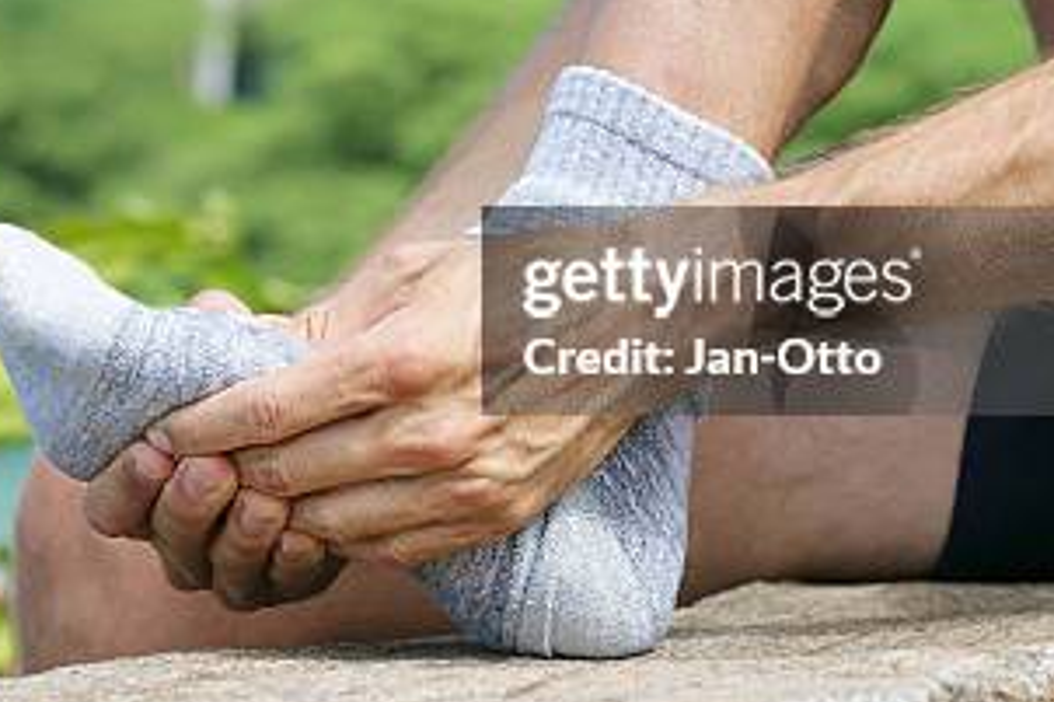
Need depth of the ribbed sock cuff @ [626, 148] from the camera. No need to be exact.
Answer:
Roughly 5 ft.
Need depth of point [877, 172] from the camera. No need to be exact.
Answer:
Roughly 5 ft.
Need depth of point [190, 375] from the camera. No need to be exact.
Answer:
Roughly 5 ft.
Need depth of point [985, 543] from the camera. No need to be exact.
Answer:
Roughly 5 ft.
